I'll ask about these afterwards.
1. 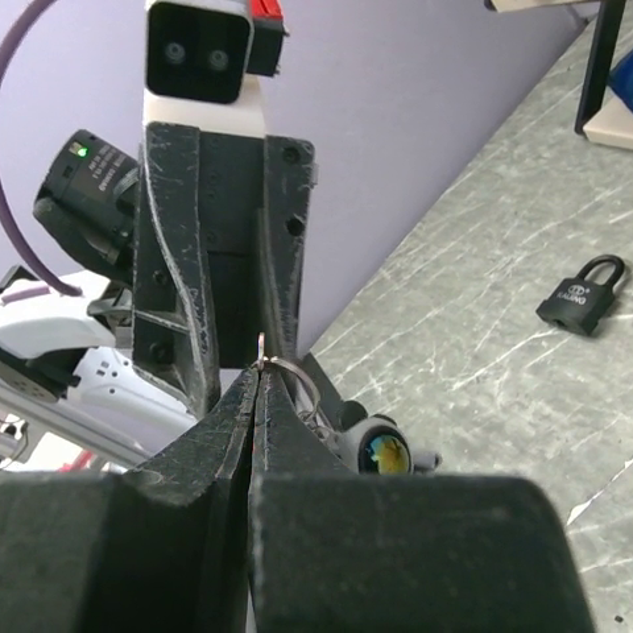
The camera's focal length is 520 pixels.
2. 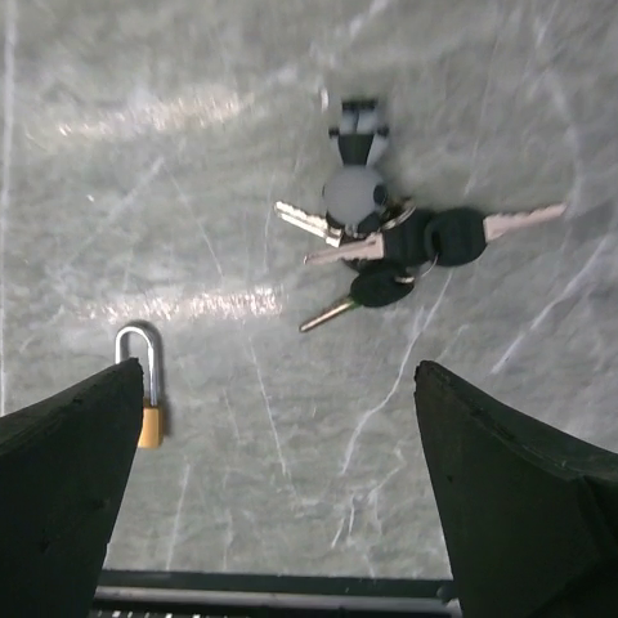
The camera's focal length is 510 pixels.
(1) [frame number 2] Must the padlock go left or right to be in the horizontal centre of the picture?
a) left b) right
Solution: b
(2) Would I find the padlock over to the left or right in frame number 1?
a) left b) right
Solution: b
